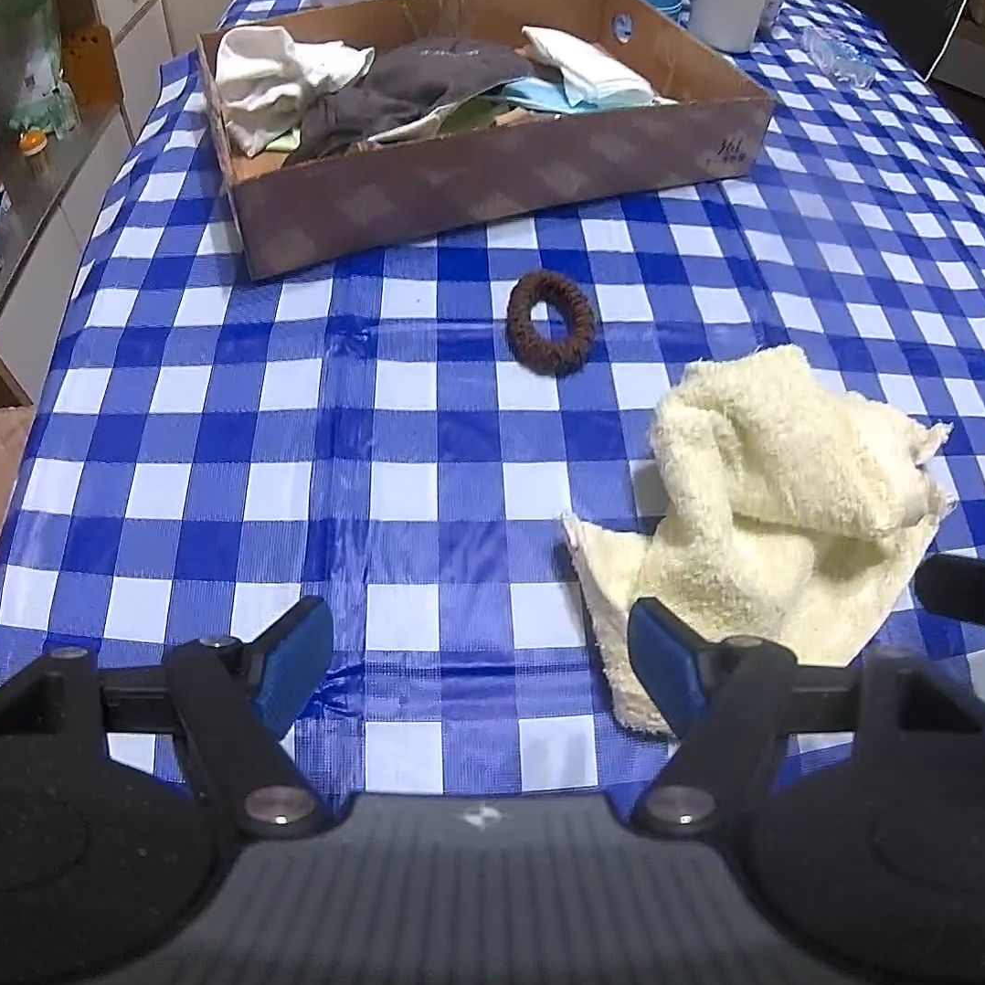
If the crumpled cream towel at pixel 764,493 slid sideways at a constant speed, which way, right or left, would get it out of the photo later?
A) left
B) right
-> A) left
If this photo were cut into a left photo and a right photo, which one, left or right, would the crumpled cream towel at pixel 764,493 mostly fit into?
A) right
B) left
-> A) right
